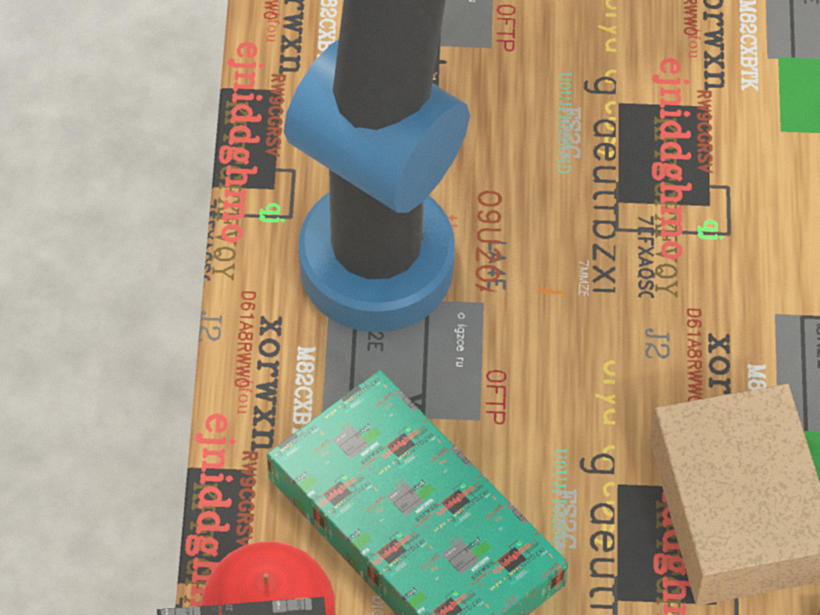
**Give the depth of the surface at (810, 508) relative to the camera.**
It's roughly 1.80 m from the lens.

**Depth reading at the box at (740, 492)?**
It's 1.80 m away.

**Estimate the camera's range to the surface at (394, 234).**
Approximately 1.85 m.

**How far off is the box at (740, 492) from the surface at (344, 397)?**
approx 0.26 m

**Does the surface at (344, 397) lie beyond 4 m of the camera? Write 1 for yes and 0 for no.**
0

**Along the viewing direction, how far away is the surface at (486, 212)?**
Somewhere near 1.96 m.

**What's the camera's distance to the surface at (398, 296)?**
Close to 1.88 m.

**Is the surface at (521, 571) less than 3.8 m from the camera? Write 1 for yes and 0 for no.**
1

